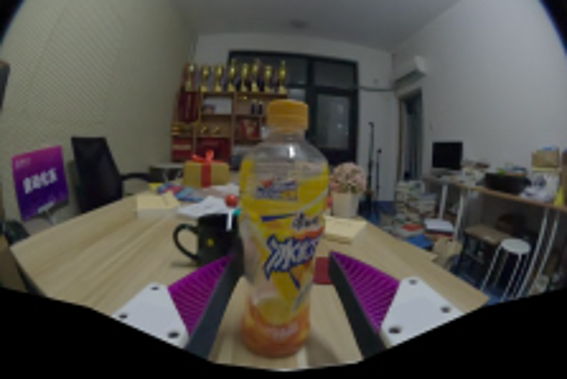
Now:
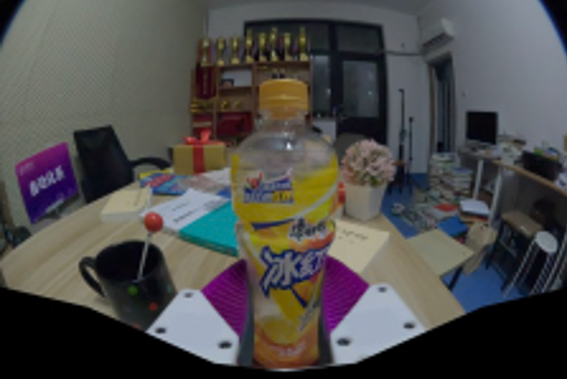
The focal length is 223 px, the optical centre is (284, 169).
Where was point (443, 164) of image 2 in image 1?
[409, 190]
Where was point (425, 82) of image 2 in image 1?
[395, 116]
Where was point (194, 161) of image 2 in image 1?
[202, 176]
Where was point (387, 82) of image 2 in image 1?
[358, 116]
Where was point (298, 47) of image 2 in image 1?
[278, 79]
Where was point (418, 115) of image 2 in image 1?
[386, 147]
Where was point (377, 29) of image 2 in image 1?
[352, 65]
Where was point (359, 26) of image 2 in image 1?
[336, 62]
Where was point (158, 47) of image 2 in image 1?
[150, 66]
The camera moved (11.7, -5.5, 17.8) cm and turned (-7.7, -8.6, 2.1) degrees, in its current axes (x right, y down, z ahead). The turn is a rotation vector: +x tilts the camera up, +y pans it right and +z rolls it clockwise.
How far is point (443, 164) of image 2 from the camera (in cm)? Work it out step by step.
Match in image 1: (409, 190)
Lens distortion: too large to triangulate
Depth by eye ≈ 176.7 cm
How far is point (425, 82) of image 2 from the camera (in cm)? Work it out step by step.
Match in image 1: (395, 116)
Lens distortion: too large to triangulate
Depth by eye ≈ 308.4 cm
